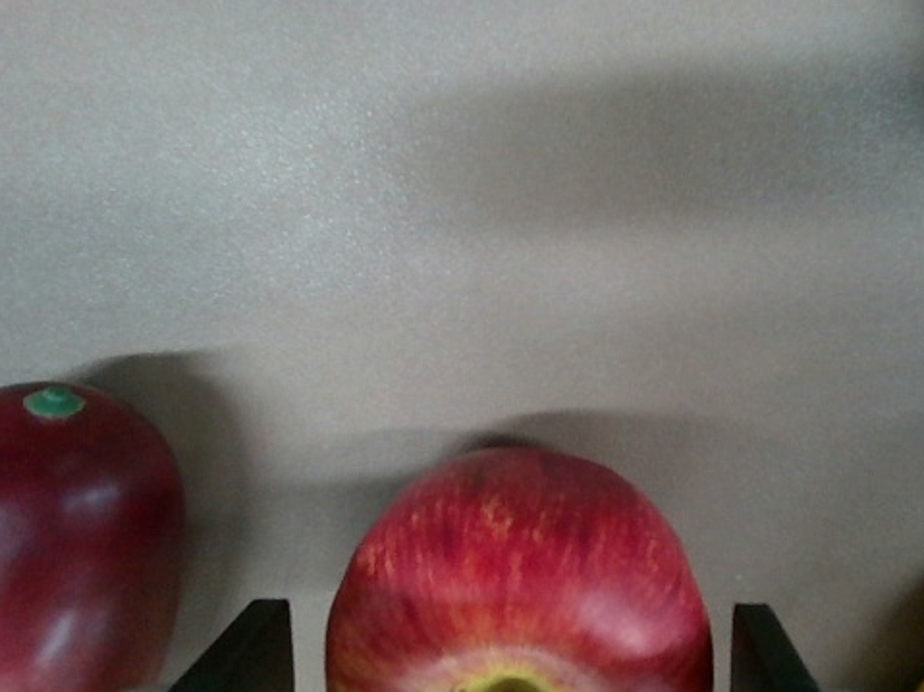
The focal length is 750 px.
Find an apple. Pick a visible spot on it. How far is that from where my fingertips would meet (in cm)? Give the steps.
Where the fingertips would meet: at (511, 643), depth ≈ 16.4 cm
Apple: at (519, 665), depth ≈ 11.9 cm
Forward = object depth - fingertip depth = 11.9 - 16.4 = -4.5 cm
Right of the fingertips ≈ 0.4 cm
Down from the fingertips ≈ -1.3 cm
Distance = sqrt(forward^2 + right^2 + down^2) = sqrt((-4.5)^2 + 0.4^2 + (-1.3)^2) = 4.7 cm
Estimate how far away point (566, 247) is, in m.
0.168
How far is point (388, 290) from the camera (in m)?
0.171
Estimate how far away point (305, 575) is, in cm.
18.9
